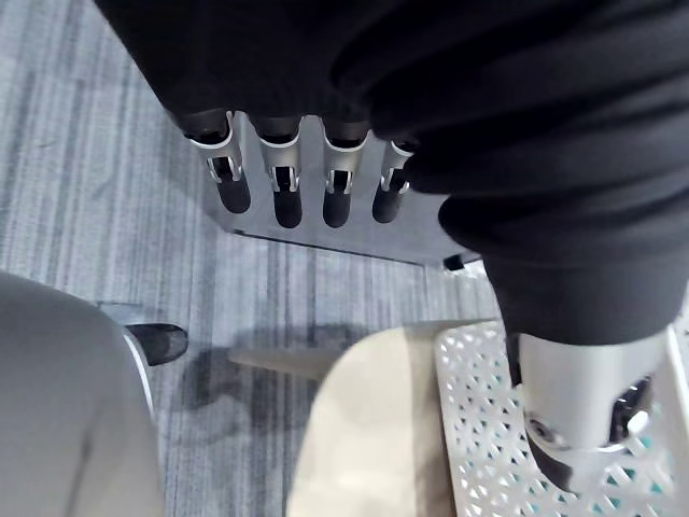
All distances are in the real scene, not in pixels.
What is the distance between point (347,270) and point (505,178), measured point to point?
Approximately 25.8 in.
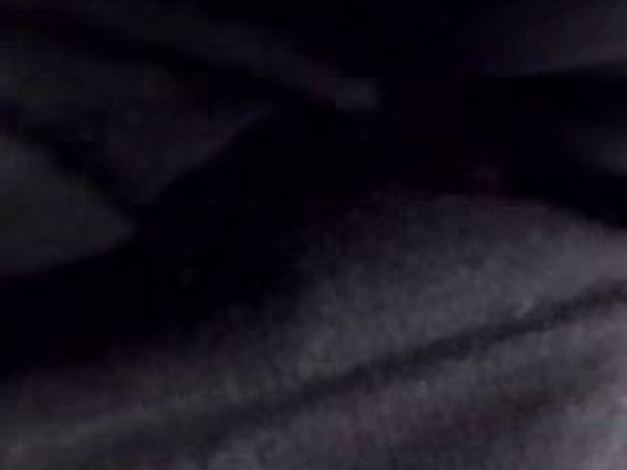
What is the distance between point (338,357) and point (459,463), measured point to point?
Approximately 0.7 in.
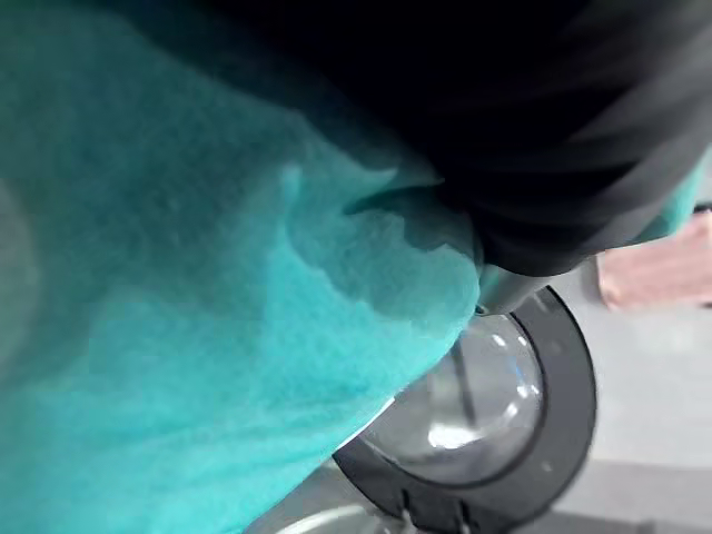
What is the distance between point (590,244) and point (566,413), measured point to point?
Approximately 16.8 in.
